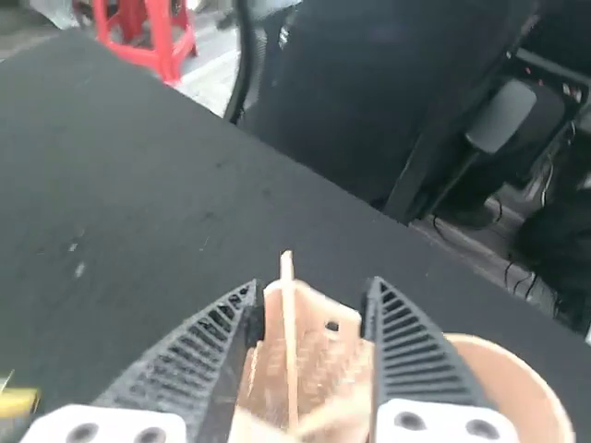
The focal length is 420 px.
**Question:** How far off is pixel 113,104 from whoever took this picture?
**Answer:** 19.2 inches

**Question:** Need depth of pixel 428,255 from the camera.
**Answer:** 16.4 inches

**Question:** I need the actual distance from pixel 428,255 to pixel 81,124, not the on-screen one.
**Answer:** 15.6 inches

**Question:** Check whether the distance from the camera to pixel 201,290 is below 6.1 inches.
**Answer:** no

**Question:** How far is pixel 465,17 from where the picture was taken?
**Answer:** 18.0 inches

